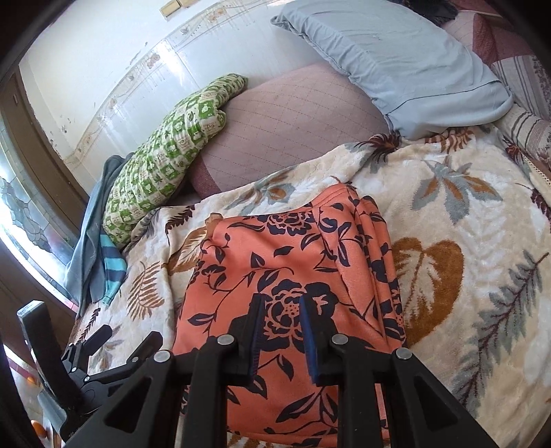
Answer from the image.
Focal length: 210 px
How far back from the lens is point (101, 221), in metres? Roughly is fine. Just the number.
0.49
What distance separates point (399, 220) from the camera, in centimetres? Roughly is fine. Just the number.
24
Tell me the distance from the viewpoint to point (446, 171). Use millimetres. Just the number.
230
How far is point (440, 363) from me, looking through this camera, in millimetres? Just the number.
116
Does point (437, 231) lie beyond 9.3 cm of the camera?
yes
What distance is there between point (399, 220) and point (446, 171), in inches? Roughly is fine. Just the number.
5
